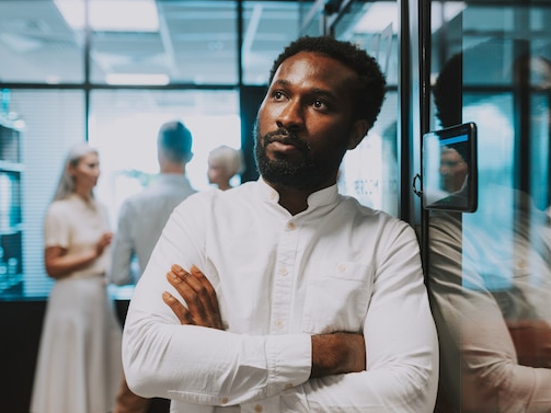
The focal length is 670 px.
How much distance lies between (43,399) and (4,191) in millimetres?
1225

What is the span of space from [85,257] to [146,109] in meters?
0.97

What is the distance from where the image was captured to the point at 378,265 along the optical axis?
146 cm

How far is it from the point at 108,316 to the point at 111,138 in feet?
3.41

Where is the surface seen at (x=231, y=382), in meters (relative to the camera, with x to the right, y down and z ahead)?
(-0.08, 0.34, 1.30)

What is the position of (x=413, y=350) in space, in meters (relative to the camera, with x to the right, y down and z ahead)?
(0.27, 0.29, 1.34)

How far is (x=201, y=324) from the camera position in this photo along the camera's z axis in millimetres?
1390

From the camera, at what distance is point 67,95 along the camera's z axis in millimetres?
3902

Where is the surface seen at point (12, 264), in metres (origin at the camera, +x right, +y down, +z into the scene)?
(-1.54, 0.34, 3.91)

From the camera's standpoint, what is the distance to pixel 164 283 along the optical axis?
1.46 m

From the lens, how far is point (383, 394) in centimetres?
130

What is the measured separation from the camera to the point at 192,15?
160 inches

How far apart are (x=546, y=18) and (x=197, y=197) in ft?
2.76

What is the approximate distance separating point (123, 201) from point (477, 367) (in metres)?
2.55

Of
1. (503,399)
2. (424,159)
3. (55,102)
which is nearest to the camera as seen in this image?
(503,399)

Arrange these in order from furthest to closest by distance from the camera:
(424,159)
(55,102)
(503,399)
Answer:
(55,102) > (424,159) > (503,399)

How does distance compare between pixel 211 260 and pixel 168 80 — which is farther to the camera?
pixel 168 80

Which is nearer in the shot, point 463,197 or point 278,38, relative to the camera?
point 463,197

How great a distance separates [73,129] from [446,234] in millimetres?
2877

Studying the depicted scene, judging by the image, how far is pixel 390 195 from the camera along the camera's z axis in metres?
1.95

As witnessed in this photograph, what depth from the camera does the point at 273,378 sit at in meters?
1.31

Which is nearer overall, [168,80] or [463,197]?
[463,197]

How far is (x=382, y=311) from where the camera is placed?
4.56 ft
